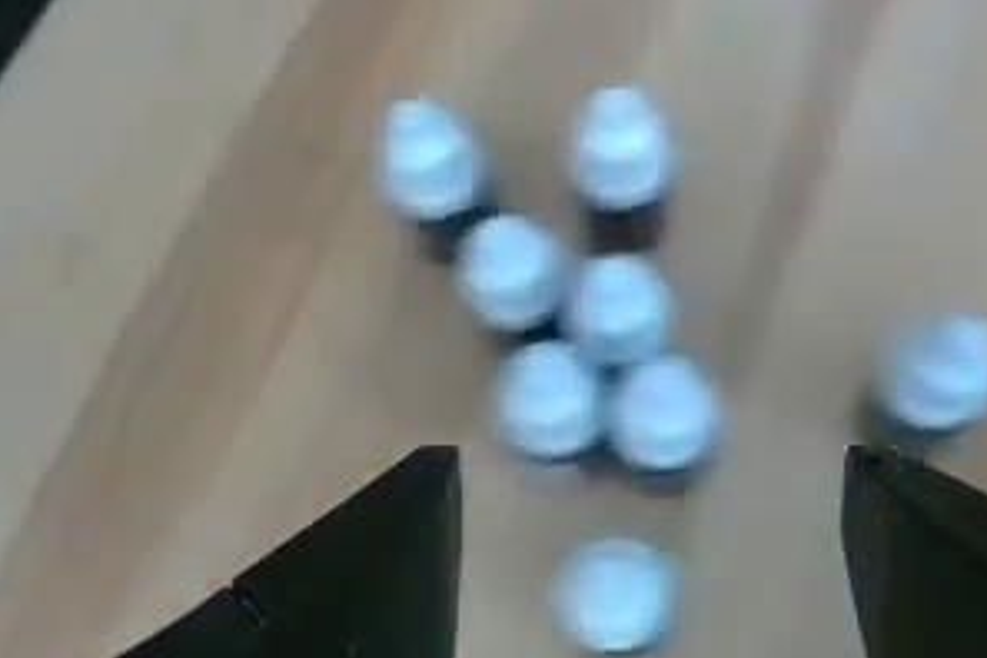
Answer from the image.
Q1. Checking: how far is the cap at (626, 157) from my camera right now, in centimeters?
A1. 19.1

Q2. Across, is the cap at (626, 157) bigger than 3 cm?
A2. no

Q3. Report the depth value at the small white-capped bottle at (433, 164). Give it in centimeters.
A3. 19.4

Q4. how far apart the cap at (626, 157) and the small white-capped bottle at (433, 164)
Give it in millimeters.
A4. 35

